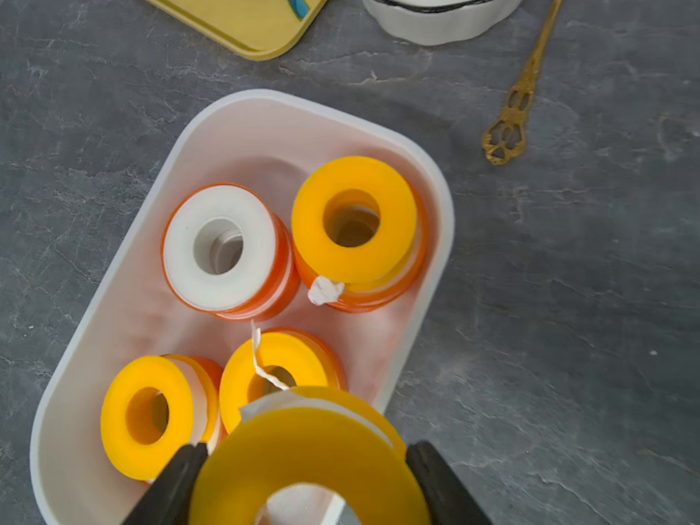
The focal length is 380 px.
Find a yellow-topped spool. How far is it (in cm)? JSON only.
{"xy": [317, 441], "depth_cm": 8.1}
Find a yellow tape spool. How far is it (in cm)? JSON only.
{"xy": [291, 351], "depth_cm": 19.4}
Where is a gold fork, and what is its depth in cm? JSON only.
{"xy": [504, 139], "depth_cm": 24.2}
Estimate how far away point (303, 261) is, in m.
0.189
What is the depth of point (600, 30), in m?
0.243
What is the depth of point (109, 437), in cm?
20.6
